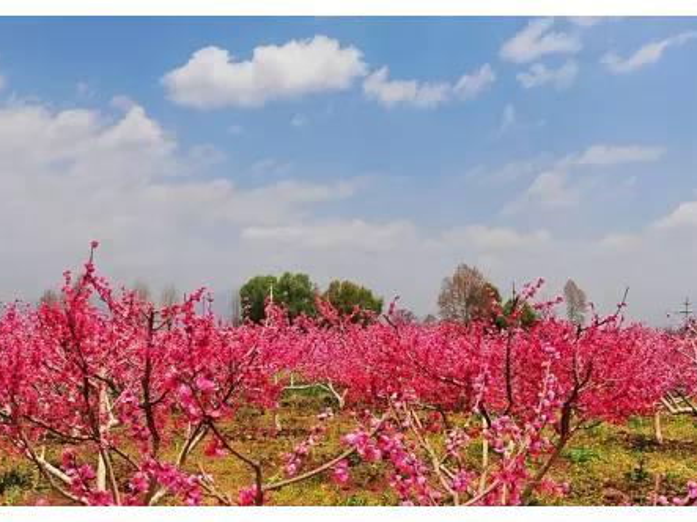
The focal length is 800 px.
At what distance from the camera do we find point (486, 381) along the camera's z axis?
5203 millimetres

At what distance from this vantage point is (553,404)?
3679 mm

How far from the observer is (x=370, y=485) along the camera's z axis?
7.64m

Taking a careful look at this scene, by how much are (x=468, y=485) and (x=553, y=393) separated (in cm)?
61

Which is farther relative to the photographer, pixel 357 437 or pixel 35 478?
pixel 35 478

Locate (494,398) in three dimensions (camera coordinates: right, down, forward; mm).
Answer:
(1301, 1227, 7183)

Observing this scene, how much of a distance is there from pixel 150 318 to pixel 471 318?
584 cm

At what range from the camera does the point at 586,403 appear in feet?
20.2

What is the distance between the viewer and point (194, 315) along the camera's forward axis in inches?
136

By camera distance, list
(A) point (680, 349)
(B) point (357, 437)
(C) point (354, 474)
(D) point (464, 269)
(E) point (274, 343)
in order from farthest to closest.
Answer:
1. (D) point (464, 269)
2. (A) point (680, 349)
3. (C) point (354, 474)
4. (E) point (274, 343)
5. (B) point (357, 437)

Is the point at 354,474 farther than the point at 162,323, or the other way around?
the point at 354,474

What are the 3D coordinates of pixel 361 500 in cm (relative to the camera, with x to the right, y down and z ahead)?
(11, 204, 682)

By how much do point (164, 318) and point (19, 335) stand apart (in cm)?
292

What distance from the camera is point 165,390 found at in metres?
3.35

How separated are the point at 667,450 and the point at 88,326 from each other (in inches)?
326

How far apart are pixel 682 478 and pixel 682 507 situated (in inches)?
216

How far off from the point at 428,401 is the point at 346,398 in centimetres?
604

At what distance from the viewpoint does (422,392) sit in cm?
712

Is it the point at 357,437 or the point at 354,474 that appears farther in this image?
the point at 354,474

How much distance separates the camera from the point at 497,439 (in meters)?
3.90

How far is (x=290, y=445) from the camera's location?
32.5 feet

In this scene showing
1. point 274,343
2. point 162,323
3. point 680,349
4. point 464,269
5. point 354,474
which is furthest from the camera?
point 464,269

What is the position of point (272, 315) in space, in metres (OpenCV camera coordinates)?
(-0.55, 0.39, 5.77)
